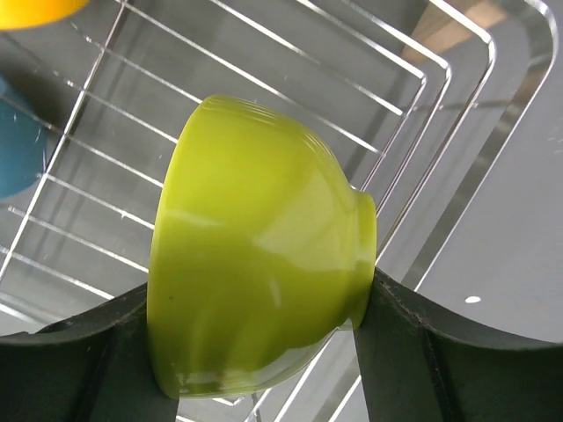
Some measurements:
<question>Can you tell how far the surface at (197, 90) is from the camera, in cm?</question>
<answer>The depth is 24.6 centimeters.</answer>
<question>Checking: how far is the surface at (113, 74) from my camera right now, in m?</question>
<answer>Looks like 0.240 meters.</answer>
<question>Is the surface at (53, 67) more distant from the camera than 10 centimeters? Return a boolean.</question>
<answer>true</answer>
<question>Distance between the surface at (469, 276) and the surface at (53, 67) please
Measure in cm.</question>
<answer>Just about 35.5 centimeters.</answer>
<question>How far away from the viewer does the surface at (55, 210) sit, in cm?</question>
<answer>Maybe 25.5 centimeters.</answer>
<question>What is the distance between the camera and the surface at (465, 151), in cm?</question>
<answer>Roughly 26.7 centimeters.</answer>
